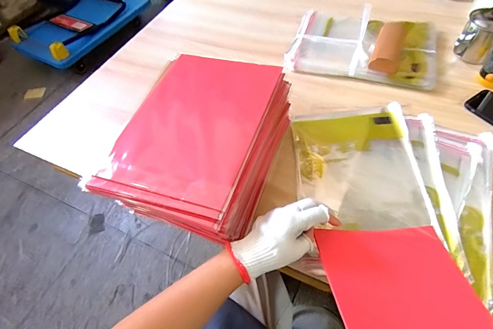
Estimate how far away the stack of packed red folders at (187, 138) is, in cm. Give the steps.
Opposite edges: (225, 59), (163, 221)
Physical size ≈ 31.0 cm
Apparent size = √((225 − 163)² + (221 − 59)²) = 173 px
Focal length ≈ 300 px
Distance = focal length × physical size ÷ apparent size = 300 × 31.0 ÷ 173 = 53.8 cm
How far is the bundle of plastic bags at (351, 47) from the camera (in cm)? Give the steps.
Opposite edges: (284, 55), (436, 76)
Physical size ≈ 38.8 cm
Apparent size = √((436 − 284)² + (76 − 55)²) = 153 px
Distance = focal length × physical size ÷ apparent size = 300 × 38.8 ÷ 153 = 76.1 cm
